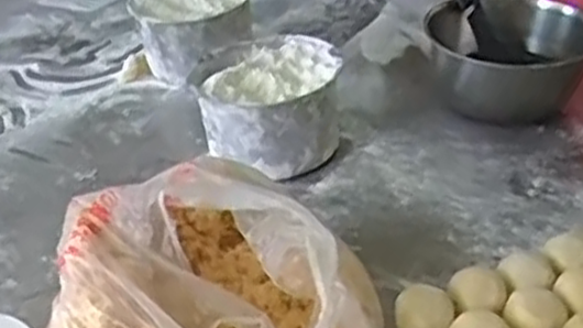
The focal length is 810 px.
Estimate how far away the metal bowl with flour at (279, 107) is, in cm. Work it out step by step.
Edges: (277, 35), (277, 180)
Real span: about 14.8 cm
Span in pixels = 180 - 35 = 145 px
Distance from the camera = focal length * real span / span in pixels = 810 * 14.8 / 145 = 82.7 cm
